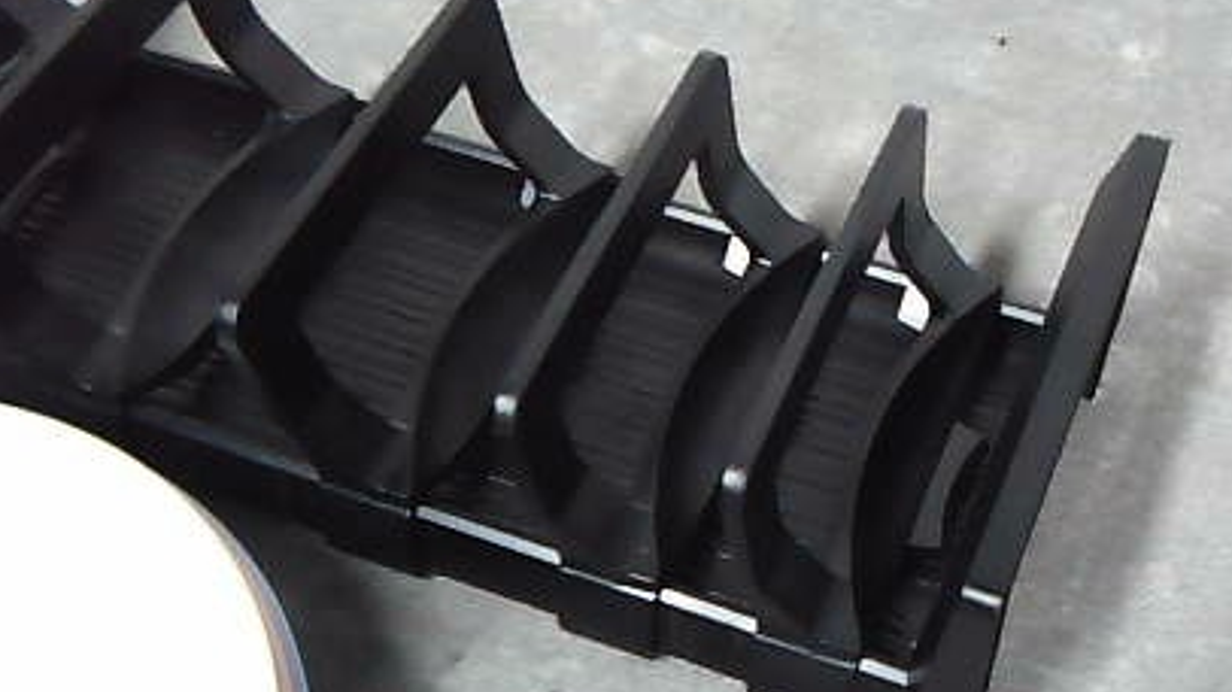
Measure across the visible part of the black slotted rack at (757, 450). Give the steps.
Real span ≈ 12.6 cm
Opposite edges: (344, 543), (500, 23)
Apparent span = √((500 − 344)² + (543 − 23)²) = 543 px
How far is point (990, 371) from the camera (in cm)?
32.6
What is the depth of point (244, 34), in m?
0.34
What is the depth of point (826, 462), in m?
0.31
